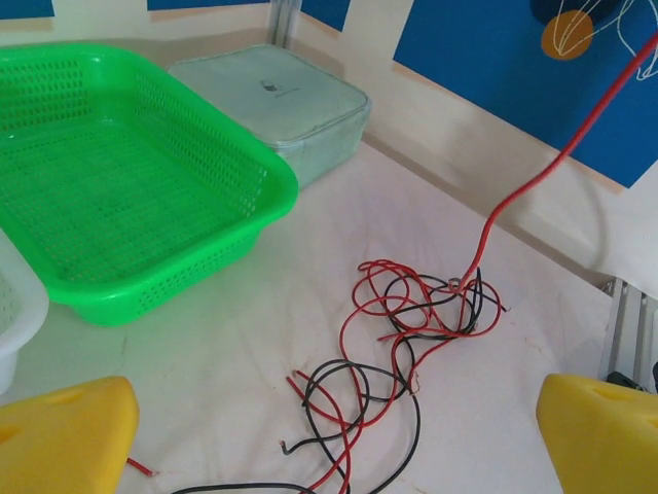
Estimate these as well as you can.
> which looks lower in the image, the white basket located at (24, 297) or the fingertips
the fingertips
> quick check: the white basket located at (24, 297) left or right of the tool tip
left
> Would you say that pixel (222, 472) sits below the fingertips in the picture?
yes
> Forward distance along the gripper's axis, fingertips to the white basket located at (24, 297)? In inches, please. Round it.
6
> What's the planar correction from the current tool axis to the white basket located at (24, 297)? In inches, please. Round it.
left by 8 / down by 3
